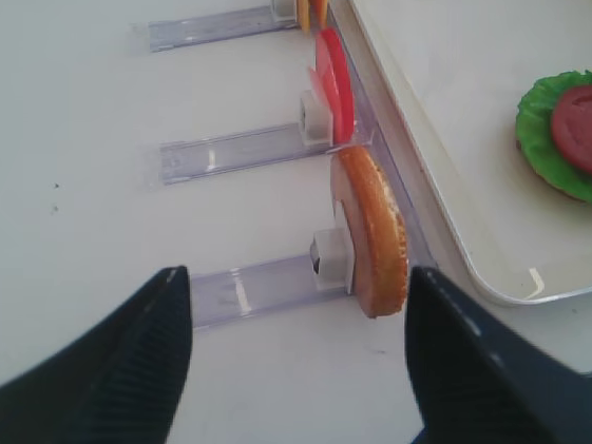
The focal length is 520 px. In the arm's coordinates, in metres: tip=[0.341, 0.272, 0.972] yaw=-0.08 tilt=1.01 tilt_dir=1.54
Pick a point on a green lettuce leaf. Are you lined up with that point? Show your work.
Green lettuce leaf: at (538, 103)
Where the gripper would land, going straight down: (323, 436)
Offset right in the picture ≈ 0.170 m
Offset up in the picture ≈ 0.215 m
Picture right, in the arm's axes = (cos(yaw), sin(yaw)) = (cos(-0.08), sin(-0.08)) = (0.997, -0.080)
Picture up, in the arm's axes = (-sin(yaw), cos(yaw)) = (0.080, 0.997)
Move = offset right × picture right + offset up × picture up = 0.170 × (0.997, -0.080) + 0.215 × (0.080, 0.997) = (0.187, 0.201) m
Goal = tip + move = (0.341, 0.272) + (0.187, 0.201) = (0.528, 0.473) m
Distance to move = √(0.187² + 0.201²) = 0.275 m
Lined up (within 0.02 m)? 0.275 ≥ 0.02, so no
